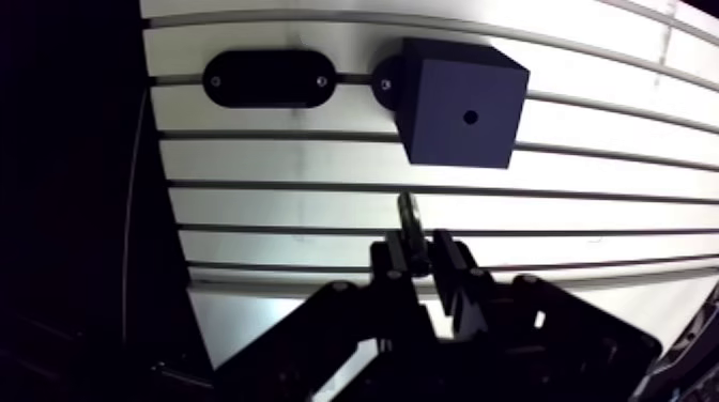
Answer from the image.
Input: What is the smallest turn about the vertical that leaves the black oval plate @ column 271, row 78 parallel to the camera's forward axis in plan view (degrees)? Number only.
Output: 82
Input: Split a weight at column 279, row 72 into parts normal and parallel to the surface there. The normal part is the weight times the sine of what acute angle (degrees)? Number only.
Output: 70
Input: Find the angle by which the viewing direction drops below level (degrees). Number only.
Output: 56
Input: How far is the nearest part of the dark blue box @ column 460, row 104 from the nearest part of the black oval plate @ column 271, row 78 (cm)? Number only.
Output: 5
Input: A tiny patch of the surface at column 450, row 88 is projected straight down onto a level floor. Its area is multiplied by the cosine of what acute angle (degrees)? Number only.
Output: 1
